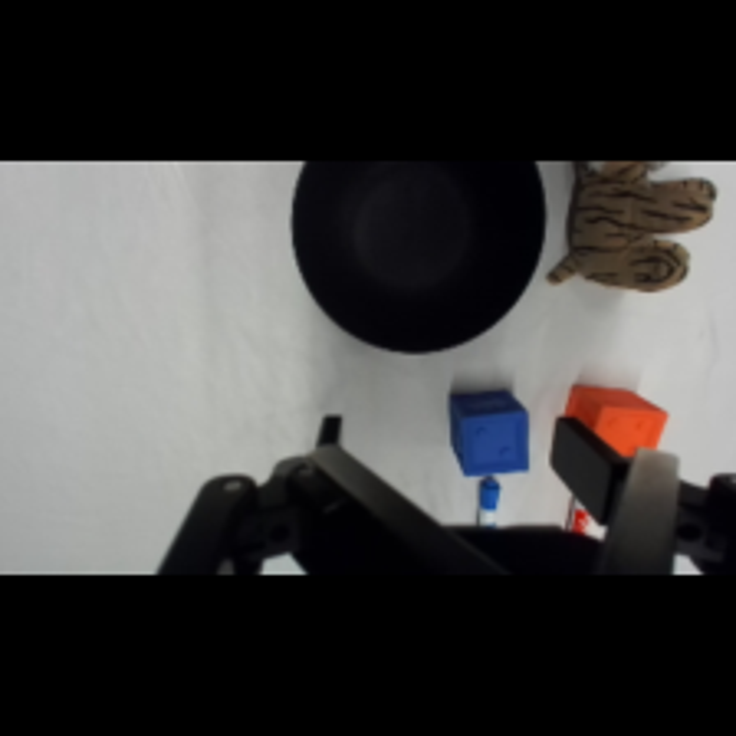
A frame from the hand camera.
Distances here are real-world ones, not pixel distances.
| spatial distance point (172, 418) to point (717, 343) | 0.510 m. |
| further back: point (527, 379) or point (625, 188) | Point (527, 379). |
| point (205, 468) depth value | 0.398 m. |
